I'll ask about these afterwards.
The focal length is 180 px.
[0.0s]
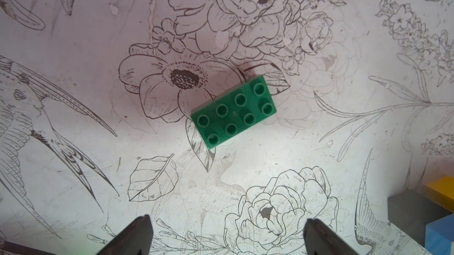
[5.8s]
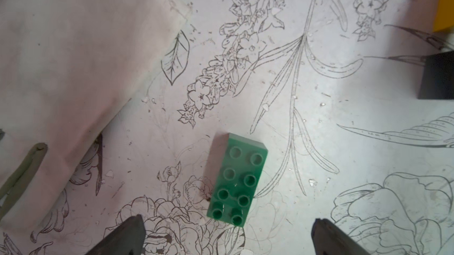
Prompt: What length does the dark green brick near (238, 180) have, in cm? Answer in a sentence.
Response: I'd say 6.6cm.

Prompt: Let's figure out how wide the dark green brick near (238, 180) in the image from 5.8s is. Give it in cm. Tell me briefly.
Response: Around 3.1cm, I'd say.

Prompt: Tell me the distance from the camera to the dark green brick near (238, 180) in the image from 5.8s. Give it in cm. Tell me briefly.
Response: Around 13.8cm.

